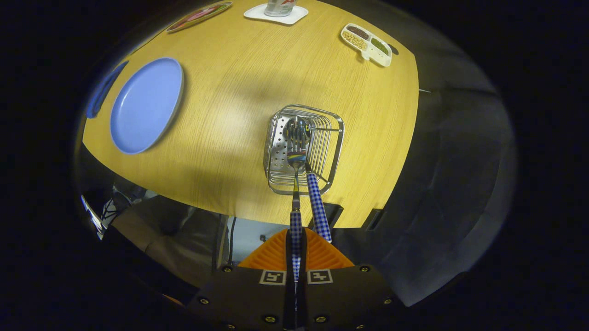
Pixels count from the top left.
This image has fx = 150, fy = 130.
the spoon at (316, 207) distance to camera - 14.8 cm.
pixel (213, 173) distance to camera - 23.5 cm.
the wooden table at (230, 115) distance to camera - 21.1 cm.
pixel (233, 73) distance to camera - 18.5 cm.
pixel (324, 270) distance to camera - 6.5 cm.
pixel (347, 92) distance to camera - 24.9 cm.
